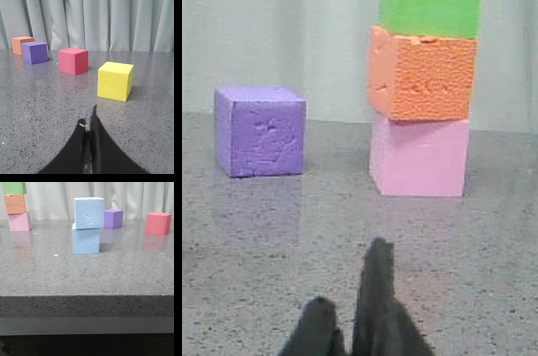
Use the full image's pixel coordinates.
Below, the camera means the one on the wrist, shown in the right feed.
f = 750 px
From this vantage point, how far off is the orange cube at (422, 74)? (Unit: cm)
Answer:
52.8 cm
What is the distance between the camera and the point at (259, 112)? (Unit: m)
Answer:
0.567 m
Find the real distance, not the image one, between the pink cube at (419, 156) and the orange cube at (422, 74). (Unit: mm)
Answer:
62 mm
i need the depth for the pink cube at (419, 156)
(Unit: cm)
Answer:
55.3 cm
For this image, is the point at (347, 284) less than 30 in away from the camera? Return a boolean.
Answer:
true
